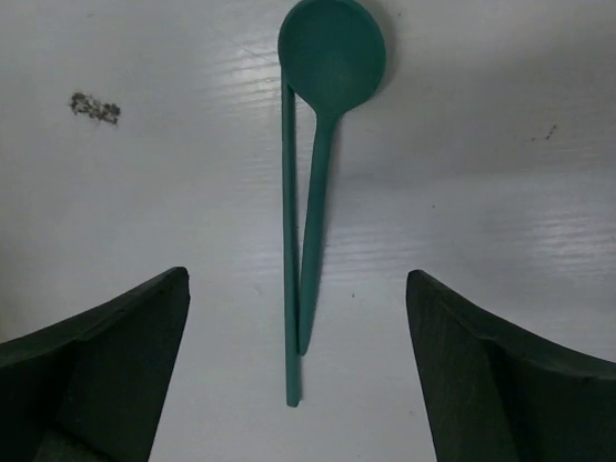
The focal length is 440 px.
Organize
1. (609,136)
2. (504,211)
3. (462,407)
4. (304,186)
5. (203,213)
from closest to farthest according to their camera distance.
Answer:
(462,407) < (609,136) < (504,211) < (304,186) < (203,213)

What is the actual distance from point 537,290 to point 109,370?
0.172 meters

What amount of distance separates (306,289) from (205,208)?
6.5 centimetres

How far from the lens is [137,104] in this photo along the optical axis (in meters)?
0.206

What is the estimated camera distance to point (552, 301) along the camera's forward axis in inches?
7.44

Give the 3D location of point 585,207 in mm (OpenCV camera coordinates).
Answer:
(110, -9, 169)

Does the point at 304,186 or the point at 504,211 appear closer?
the point at 504,211

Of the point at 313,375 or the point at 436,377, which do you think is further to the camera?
the point at 313,375

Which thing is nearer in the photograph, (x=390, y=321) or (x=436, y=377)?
(x=436, y=377)

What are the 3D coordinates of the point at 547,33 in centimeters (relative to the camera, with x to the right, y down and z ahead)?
(8.4, -6.9, 14.9)

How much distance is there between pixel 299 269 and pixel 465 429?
0.451 feet

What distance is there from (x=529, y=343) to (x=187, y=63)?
17.3 centimetres

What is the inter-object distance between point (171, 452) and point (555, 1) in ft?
1.143

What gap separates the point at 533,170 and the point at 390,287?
8.1 cm

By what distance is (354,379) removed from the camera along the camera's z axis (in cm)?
24.0

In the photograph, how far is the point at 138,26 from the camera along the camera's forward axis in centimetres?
19.0

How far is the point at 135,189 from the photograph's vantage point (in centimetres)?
22.7

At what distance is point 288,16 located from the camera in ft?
0.511

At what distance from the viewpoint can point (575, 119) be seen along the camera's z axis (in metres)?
0.157

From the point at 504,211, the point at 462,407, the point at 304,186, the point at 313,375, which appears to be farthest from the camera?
the point at 313,375

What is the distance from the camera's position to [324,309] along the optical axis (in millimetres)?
226

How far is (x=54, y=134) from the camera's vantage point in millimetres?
228

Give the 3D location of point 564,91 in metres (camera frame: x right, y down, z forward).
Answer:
(0.093, -0.051, 0.155)
